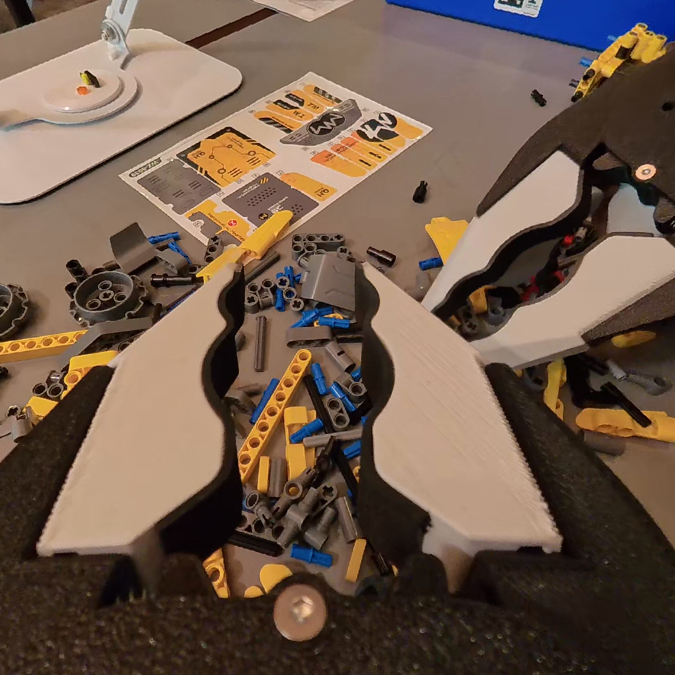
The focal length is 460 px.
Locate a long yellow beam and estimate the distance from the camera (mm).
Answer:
(274, 409), 211 mm

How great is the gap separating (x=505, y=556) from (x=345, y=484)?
0.138 metres

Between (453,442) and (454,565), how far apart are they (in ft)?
0.063

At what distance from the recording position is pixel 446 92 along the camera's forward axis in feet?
1.235

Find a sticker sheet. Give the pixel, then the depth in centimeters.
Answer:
(272, 158), 32.4 centimeters

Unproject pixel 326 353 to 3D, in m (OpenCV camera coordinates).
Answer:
(-0.006, 0.008, 0.234)

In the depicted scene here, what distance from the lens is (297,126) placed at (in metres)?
0.348

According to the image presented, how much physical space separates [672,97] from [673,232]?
47 mm

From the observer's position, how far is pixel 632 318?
17.0 centimetres

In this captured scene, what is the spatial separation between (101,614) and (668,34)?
0.515 meters

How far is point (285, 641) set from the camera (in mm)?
52

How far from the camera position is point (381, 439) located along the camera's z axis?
0.080 metres

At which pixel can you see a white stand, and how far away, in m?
(79,122), 0.332 m

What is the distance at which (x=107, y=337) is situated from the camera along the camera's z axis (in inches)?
8.73

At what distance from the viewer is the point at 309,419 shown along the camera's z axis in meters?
0.214

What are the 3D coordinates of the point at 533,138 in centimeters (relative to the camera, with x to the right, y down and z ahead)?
(8.4, -8.6, 20.3)

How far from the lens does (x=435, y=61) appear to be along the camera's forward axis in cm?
40.4
